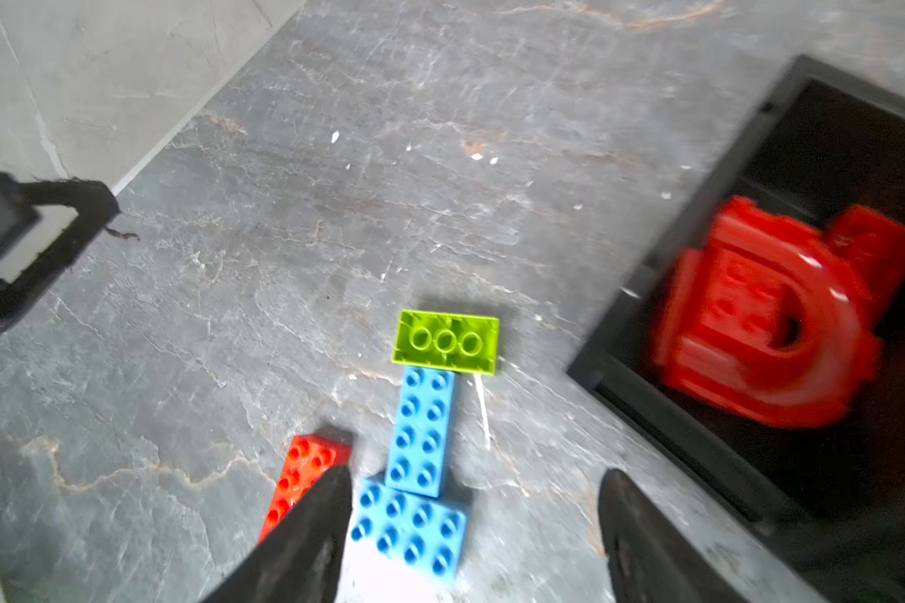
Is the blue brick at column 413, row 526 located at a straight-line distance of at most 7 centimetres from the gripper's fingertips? No
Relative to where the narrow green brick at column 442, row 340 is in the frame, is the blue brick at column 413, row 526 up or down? Down
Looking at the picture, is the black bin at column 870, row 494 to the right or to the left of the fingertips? Right
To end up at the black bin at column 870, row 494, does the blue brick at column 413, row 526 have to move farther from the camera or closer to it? Closer
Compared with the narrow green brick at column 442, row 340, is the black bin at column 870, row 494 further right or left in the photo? Right
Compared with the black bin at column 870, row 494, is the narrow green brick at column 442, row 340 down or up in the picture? Up
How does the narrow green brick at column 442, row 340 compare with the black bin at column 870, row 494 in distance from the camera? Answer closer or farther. Farther
